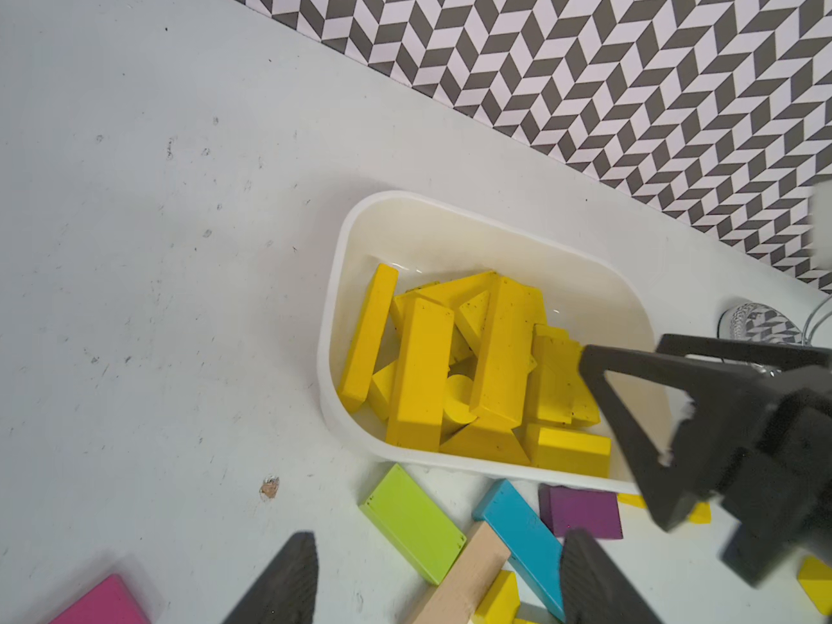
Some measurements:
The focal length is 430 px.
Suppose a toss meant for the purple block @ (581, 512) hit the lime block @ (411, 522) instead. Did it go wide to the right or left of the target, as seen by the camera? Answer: left
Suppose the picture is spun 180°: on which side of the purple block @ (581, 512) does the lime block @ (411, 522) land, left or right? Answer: right
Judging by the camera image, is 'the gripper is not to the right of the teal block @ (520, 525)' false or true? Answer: true
